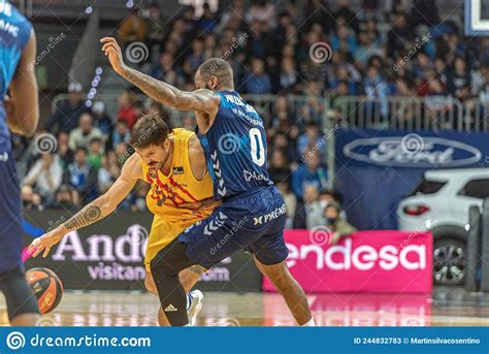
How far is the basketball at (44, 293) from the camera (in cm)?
707.4
